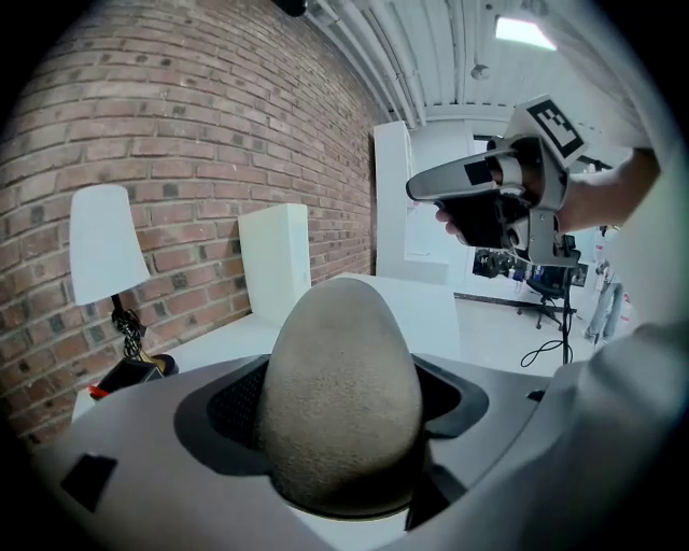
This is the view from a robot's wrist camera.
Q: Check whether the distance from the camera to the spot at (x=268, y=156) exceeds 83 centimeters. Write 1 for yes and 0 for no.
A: 0
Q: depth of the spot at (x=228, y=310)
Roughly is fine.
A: 44 centimeters
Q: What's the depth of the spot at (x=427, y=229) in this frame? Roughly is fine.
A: 214 centimeters
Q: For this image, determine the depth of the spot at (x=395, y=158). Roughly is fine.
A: 108 centimeters
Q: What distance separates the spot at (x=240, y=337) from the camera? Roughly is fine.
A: 38 centimeters
